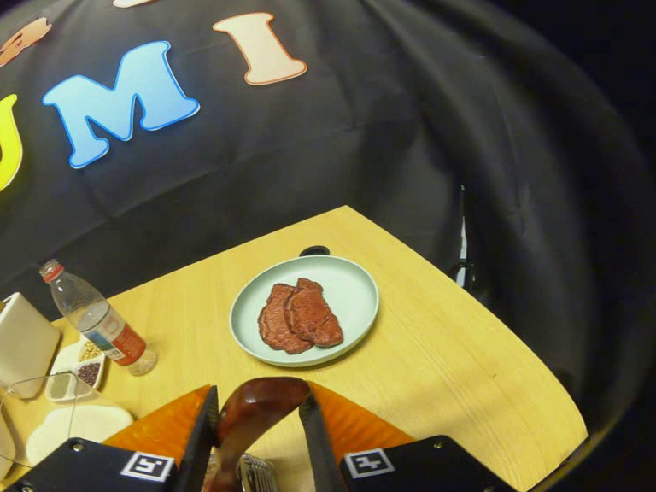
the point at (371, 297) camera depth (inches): 13.6
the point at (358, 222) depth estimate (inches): 22.0
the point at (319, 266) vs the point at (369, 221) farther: point at (369, 221)
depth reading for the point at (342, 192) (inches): 27.7
